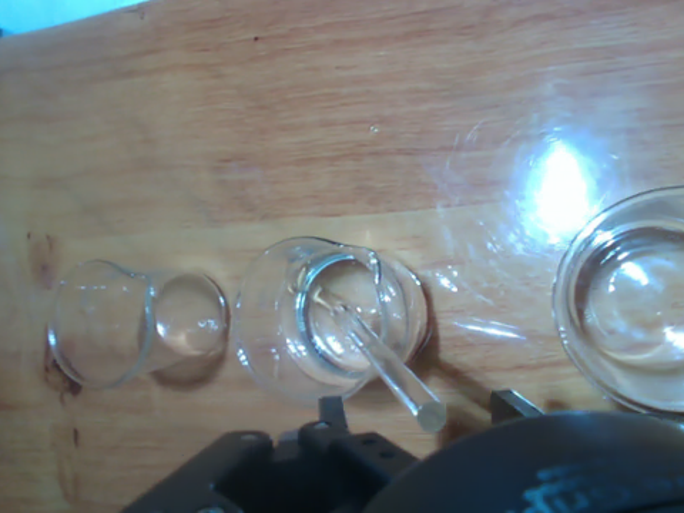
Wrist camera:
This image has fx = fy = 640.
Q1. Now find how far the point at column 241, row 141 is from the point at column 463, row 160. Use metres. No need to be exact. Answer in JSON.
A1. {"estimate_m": 0.15}

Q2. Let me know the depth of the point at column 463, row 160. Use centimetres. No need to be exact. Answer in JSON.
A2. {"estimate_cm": 38}

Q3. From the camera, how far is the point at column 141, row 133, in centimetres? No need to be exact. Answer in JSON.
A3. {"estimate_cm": 46}

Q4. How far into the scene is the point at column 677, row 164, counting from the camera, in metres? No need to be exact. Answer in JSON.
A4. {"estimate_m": 0.35}

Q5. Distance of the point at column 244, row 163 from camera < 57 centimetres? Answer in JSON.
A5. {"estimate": true}

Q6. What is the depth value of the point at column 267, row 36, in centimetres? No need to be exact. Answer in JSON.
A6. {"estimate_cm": 43}

